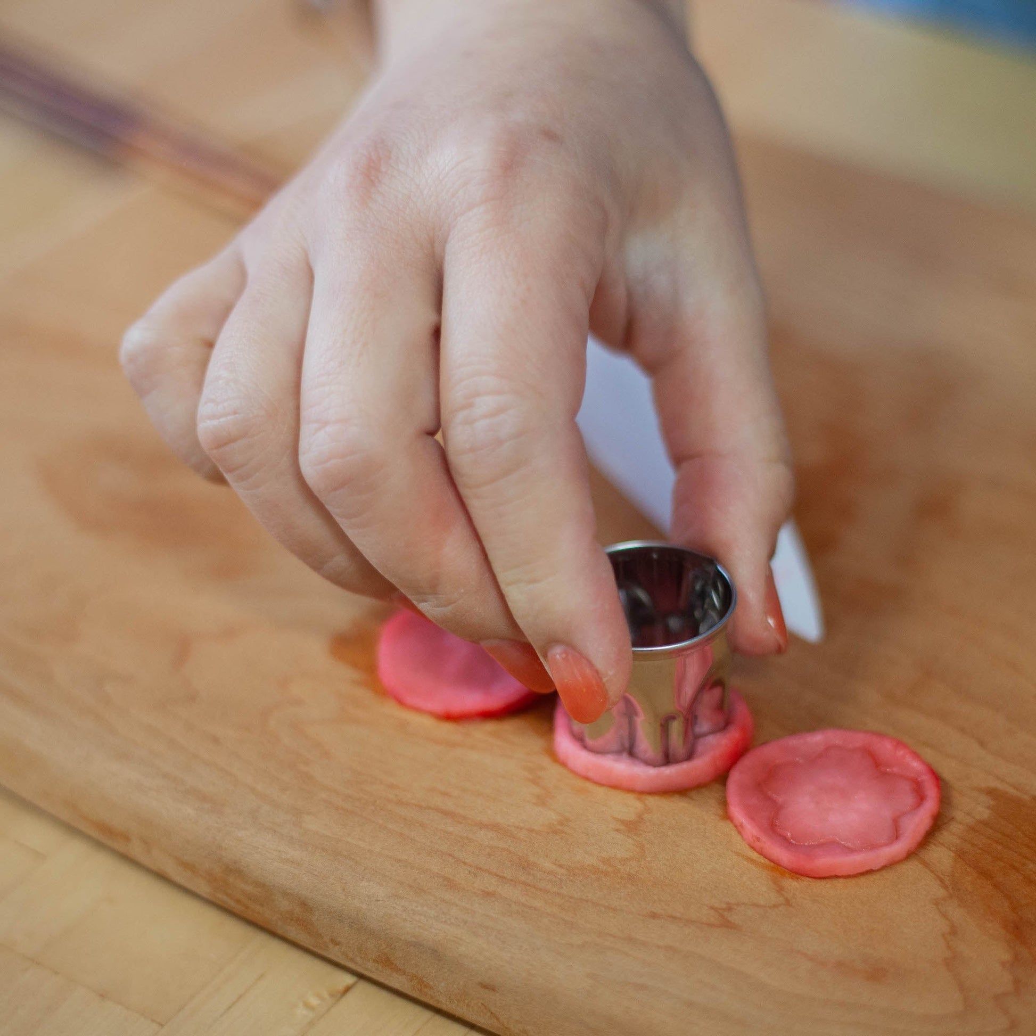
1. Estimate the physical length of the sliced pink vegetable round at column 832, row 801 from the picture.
29 mm.
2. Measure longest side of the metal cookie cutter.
31 mm.
